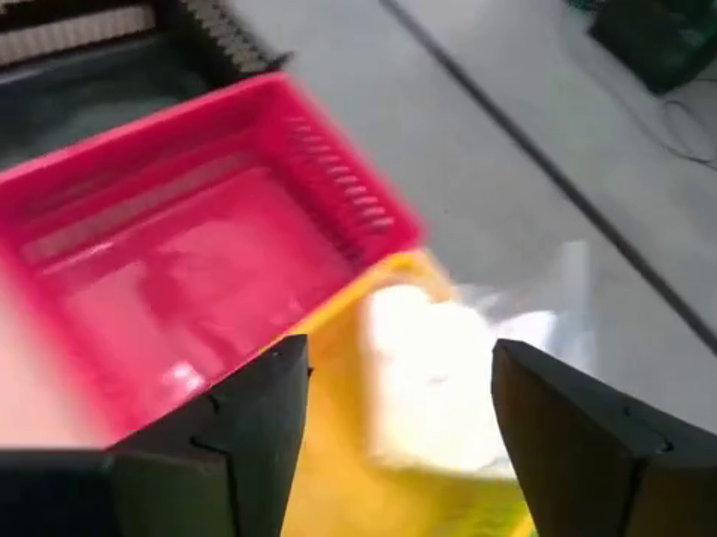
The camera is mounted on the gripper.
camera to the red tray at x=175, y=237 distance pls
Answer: Around 24.3 centimetres.
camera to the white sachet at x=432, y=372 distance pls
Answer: Around 18.3 centimetres.
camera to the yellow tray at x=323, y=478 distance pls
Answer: Around 21.5 centimetres.
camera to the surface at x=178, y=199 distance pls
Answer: Around 24.8 centimetres.
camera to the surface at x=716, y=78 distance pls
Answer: Around 254.5 centimetres.
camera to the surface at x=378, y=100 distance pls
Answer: Around 163.6 centimetres.
